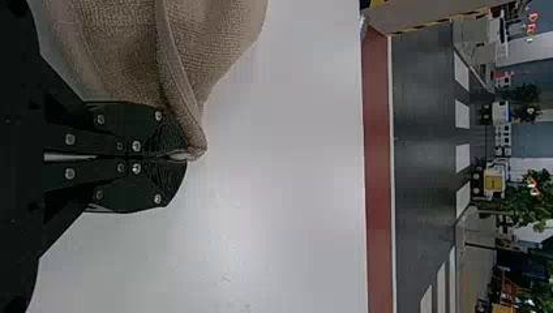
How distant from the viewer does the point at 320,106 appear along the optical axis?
1.172ft

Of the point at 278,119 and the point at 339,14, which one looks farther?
the point at 339,14

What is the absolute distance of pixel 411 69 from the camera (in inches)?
135.08

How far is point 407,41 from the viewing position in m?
3.320

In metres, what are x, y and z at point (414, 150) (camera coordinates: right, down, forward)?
(1.638, -0.058, 3.466)

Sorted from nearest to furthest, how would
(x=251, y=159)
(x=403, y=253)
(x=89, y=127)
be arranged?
1. (x=89, y=127)
2. (x=251, y=159)
3. (x=403, y=253)

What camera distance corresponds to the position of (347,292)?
1.340ft

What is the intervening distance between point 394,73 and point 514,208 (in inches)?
254.36

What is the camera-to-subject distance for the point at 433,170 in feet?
13.946

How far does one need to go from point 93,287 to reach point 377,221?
2.665m

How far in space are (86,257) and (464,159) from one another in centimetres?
786.0

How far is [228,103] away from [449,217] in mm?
5940

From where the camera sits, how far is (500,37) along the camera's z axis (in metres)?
7.589

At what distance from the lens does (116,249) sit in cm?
17.8

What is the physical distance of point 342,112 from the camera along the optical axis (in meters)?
0.400

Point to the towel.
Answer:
[124, 51]

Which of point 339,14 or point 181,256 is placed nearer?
point 181,256

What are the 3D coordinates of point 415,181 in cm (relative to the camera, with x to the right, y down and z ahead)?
(168.1, 33.2, 352.2)
